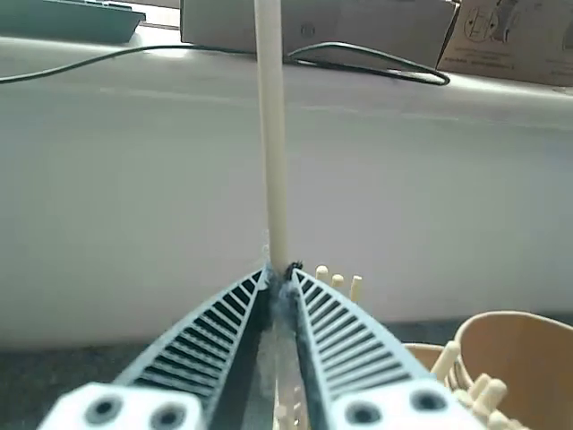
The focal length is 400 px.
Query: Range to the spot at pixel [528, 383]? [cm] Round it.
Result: 20 centimeters
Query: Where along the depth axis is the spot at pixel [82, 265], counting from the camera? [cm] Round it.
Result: 34 centimeters
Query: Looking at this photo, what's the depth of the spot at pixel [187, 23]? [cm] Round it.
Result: 26 centimeters
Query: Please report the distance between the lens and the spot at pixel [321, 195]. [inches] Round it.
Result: 14 inches
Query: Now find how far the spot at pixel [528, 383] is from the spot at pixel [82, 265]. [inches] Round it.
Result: 13 inches
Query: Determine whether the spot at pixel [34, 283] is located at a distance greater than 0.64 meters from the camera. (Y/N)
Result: N
